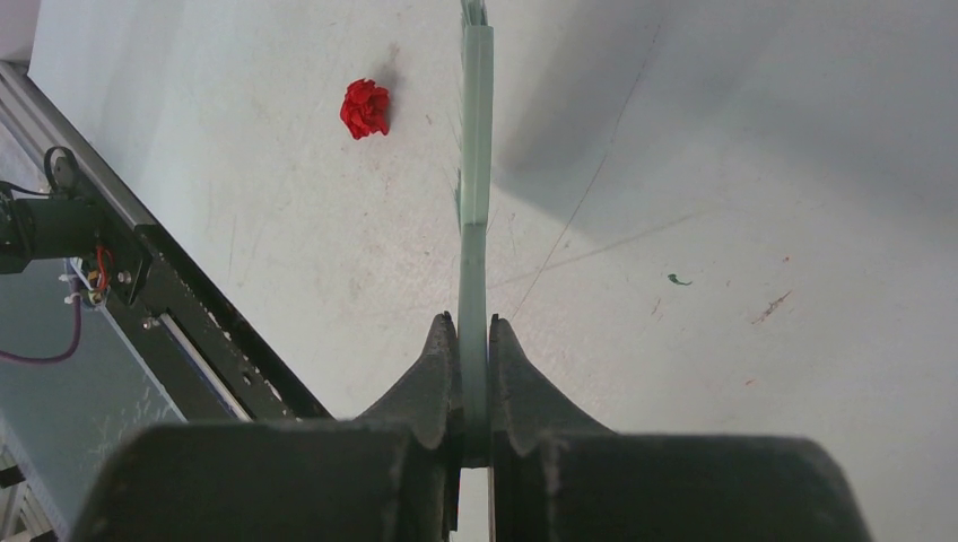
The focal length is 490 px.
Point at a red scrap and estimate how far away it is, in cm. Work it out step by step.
Pixel: (365, 108)
Edges: (364, 79), (364, 137)
Apparent size = 137 - 79 = 58 px
Actual size ≈ 3.7 cm
Distance = focal length × actual size / apparent size = 490 × 3.7 / 58 = 31.3 cm
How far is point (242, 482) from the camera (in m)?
0.03
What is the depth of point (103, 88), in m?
0.52
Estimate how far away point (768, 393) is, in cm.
24.6
